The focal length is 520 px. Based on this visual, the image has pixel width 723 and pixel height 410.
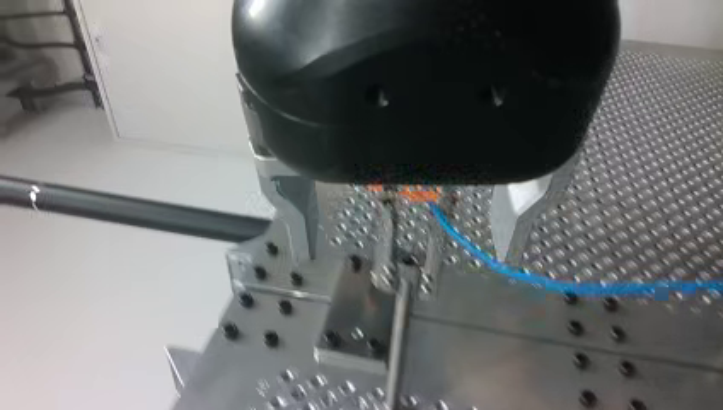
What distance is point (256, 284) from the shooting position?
1.320ft

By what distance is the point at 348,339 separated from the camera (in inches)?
14.16

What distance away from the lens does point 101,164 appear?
1746mm

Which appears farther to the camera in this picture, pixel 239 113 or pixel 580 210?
pixel 239 113

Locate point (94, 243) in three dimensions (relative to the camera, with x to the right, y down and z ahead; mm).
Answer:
(-771, 63, 1472)

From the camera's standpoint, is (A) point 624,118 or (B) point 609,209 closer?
(B) point 609,209

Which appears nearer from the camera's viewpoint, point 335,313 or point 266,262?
point 335,313

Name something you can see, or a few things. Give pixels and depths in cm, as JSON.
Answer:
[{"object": "dark bar", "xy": [128, 209], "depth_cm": 51.8}]

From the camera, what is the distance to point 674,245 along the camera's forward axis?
466 mm

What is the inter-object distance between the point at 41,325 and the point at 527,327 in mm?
1265

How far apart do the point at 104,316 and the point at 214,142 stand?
0.736 metres

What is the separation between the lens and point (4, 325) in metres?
1.248

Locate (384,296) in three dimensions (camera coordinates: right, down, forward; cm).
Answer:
(1.3, 5.7, 39.5)

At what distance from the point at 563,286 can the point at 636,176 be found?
8.41 inches

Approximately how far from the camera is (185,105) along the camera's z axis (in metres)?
1.728

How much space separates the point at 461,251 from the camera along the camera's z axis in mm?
445

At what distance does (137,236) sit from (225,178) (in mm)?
343

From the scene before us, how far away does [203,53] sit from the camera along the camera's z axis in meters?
1.603
